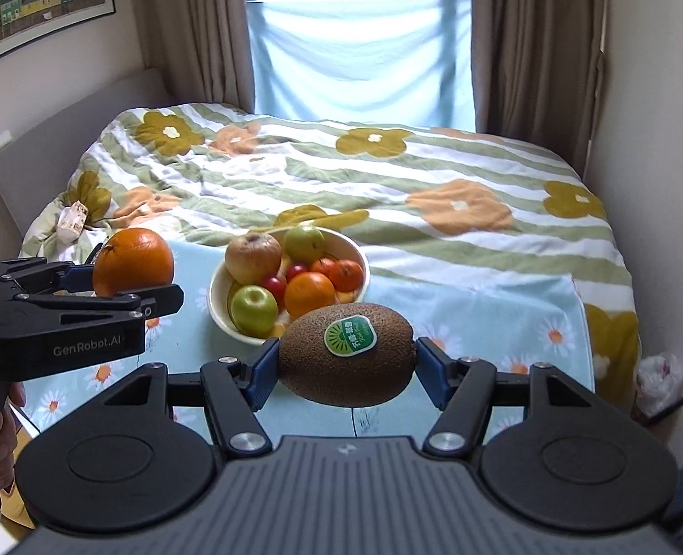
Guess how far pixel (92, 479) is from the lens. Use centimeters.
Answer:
3.8 centimeters
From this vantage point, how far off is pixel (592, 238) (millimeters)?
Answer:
672 millimeters
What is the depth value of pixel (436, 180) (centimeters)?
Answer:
96.4 centimeters
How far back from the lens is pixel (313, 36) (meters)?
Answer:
1.343 meters
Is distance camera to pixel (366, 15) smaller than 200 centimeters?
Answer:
yes
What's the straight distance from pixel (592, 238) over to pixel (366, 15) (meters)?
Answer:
1.338 meters
